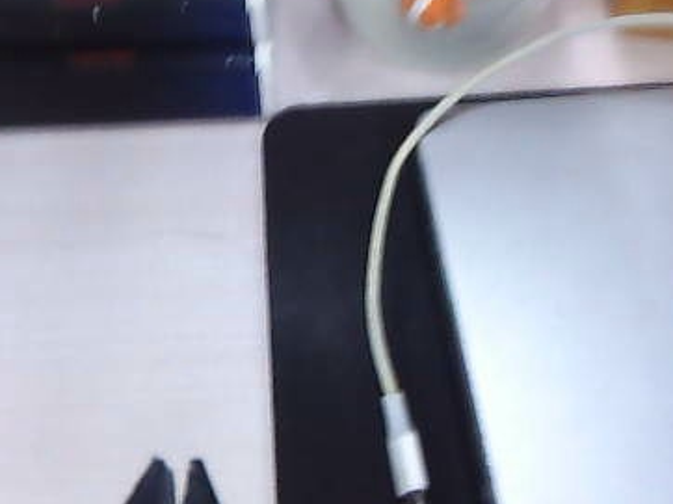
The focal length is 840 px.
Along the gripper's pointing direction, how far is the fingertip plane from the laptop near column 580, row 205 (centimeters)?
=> 15.3cm
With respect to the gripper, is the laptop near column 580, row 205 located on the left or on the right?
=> right
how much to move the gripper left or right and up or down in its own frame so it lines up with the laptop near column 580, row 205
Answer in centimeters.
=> 10.3cm to the right and 7.0cm down
